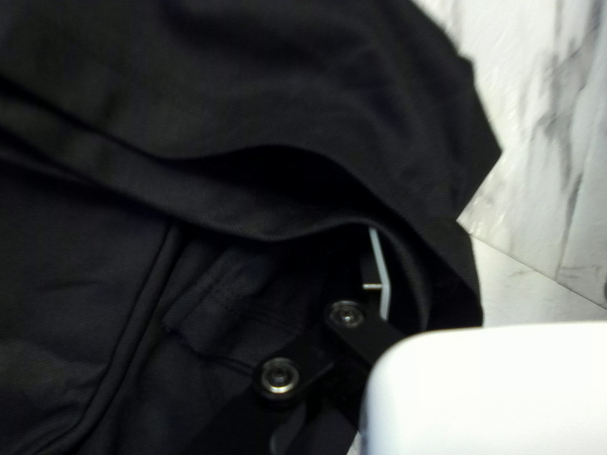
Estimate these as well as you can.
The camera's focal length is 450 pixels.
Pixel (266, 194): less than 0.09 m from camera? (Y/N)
N.
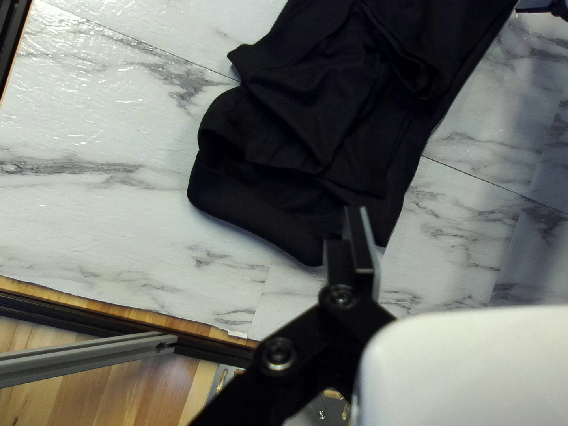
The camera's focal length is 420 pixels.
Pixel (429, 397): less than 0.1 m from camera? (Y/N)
Y.
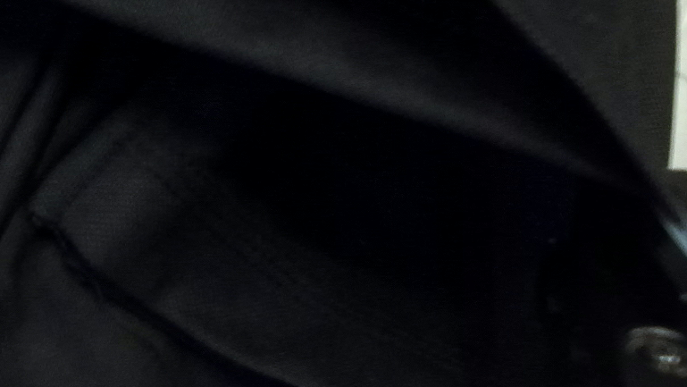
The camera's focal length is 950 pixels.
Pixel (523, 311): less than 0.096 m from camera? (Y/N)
N.
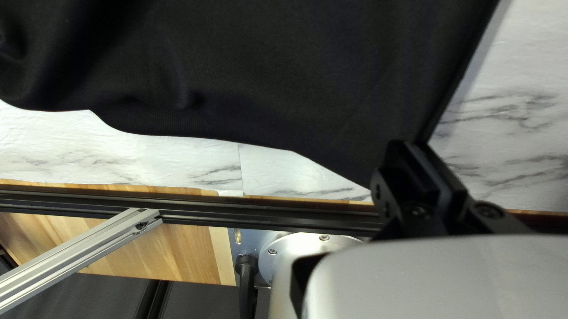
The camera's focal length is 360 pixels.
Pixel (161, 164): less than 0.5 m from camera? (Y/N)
Y.
